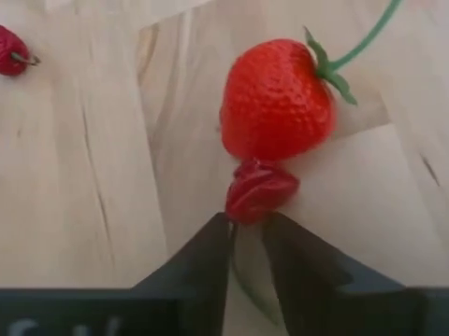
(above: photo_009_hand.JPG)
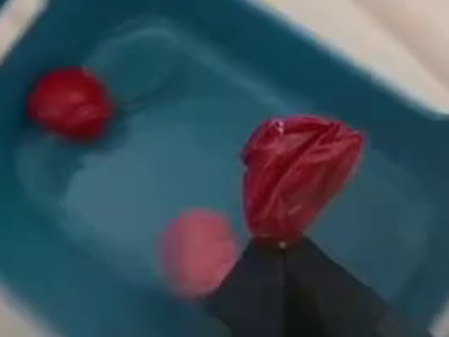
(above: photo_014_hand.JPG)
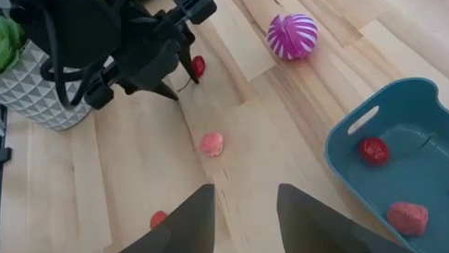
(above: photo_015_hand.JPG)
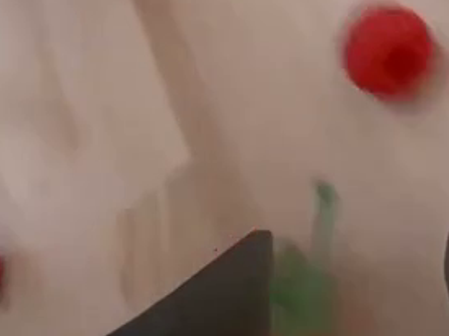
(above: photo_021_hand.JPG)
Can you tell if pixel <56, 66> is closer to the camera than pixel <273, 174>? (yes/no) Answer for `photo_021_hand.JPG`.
no
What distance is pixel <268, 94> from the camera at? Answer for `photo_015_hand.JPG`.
I'd say 36.0 centimeters.
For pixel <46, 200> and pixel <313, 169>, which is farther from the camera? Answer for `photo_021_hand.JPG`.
Farther: pixel <46, 200>
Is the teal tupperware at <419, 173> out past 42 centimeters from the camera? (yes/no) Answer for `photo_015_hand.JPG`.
no
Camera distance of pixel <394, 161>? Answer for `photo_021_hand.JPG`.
Depth: 13.9 centimeters.
